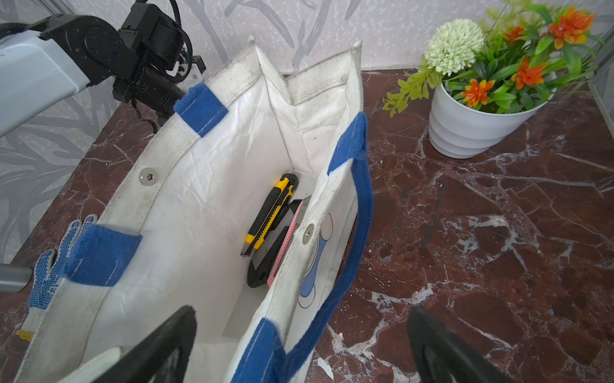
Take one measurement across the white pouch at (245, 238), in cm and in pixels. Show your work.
Actual span: about 25.0 cm
Edge pixels: (121, 184), (350, 284)
Span in pixels = sqrt((350 - 121)^2 + (284 - 184)^2) = 250 px
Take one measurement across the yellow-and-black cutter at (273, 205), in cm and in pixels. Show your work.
Actual span: about 15.6 cm
Edge pixels: (242, 255), (293, 174)
Span in pixels = sqrt((293 - 242)^2 + (255 - 174)^2) = 96 px
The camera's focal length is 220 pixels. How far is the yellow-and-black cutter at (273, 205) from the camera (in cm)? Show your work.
Depth = focal length * actual span / span in pixels = 220 * 15.6 / 96 = 35.8 cm
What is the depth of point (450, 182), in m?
0.360
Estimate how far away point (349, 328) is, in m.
0.300
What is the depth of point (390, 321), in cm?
29.5
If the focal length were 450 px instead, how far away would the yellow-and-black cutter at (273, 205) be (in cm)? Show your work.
Depth = focal length * actual span / span in pixels = 450 * 15.6 / 96 = 73.1 cm
